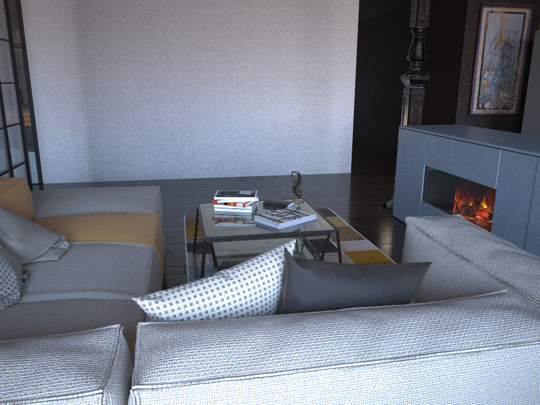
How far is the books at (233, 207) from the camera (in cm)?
308.0
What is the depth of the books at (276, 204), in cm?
314.8
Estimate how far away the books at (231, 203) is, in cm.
304.6
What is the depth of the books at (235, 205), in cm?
307.4
